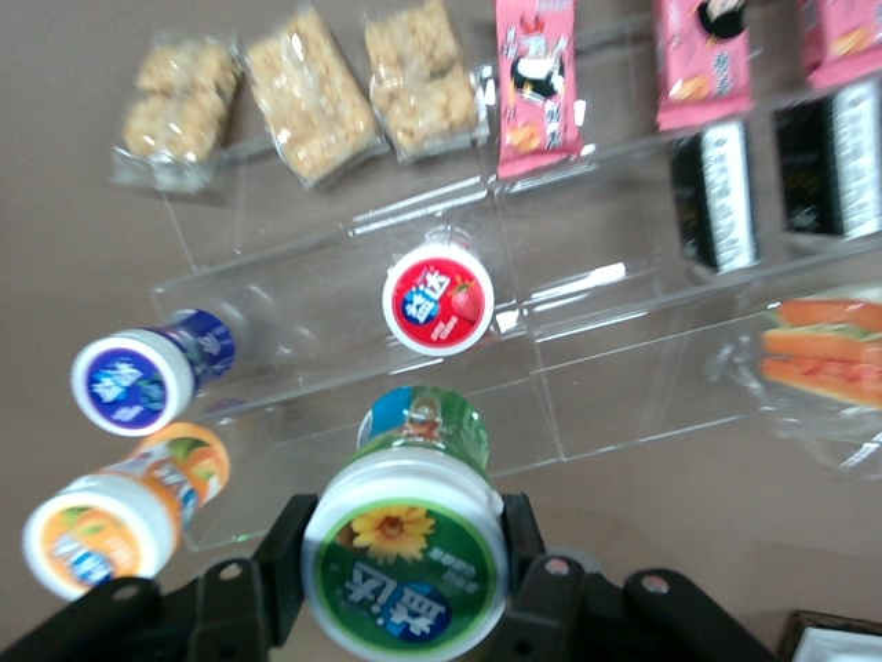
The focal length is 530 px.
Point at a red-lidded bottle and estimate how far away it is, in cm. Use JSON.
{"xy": [437, 301], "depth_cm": 25.8}
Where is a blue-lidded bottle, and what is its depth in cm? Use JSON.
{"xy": [135, 379], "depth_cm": 27.2}
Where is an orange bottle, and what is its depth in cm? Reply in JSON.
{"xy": [99, 526], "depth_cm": 22.0}
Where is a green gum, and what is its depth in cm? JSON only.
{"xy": [408, 559], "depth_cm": 12.7}
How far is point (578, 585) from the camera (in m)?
0.099
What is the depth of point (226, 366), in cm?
34.4
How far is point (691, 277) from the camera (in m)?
0.320
